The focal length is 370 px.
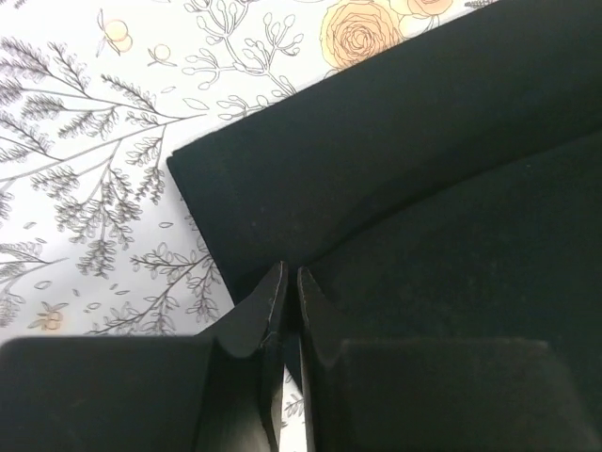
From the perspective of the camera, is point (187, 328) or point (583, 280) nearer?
point (187, 328)

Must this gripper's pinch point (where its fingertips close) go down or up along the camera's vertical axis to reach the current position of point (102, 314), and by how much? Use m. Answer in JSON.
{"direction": "down", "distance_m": 0.021}

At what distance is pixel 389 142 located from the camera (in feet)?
0.569

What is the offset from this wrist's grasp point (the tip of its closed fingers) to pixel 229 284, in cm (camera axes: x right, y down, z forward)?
(-2.8, 0.8, 2.3)

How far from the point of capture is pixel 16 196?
15.8 cm

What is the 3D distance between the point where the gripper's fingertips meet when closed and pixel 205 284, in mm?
47

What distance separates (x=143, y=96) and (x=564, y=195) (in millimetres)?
214

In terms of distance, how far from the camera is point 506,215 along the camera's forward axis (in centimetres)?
18.8

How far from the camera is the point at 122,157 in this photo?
0.531 ft

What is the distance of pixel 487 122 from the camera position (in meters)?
0.177

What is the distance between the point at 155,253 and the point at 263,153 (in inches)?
2.66

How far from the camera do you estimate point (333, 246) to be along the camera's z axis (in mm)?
180

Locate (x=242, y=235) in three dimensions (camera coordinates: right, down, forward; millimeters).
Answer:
(-24, 3, 171)

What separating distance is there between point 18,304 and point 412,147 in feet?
0.639

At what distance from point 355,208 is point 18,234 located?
0.152 metres

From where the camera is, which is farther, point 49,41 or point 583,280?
point 583,280

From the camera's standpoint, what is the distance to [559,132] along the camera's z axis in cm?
18.6

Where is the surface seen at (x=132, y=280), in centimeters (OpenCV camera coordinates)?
(-7.4, 2.3, 16.9)

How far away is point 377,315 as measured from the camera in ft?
0.604

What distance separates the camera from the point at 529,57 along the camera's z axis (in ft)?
0.581

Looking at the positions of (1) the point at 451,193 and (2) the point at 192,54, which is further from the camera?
(1) the point at 451,193

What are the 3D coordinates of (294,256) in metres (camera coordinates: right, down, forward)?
(0.001, 0.013, 0.176)

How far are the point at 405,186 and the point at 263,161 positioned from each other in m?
0.070

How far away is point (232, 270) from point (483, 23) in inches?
6.56

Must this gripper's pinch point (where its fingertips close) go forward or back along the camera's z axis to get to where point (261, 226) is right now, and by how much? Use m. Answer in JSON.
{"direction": "forward", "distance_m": 0.023}
